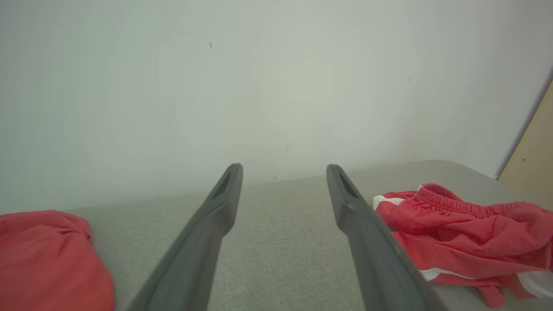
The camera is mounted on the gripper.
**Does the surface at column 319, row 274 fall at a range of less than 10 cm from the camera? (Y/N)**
N.

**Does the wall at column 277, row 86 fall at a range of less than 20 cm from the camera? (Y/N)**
N.

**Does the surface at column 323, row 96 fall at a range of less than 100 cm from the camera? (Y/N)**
Y.

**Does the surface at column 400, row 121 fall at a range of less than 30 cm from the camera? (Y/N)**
N.

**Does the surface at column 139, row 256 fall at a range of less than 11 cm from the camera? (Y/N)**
N.

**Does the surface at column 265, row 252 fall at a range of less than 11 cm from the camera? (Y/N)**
N.

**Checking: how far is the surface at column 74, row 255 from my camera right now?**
21.3 cm.

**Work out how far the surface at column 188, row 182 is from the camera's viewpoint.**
53.3 cm.

